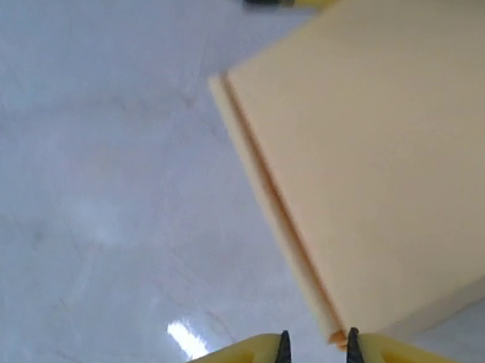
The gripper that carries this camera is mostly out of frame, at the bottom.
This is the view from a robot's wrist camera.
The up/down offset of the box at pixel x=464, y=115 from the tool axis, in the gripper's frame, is 0.026 metres up.
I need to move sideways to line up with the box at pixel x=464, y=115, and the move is 0.043 metres to the right.
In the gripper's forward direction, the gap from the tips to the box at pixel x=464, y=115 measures 0.066 metres.
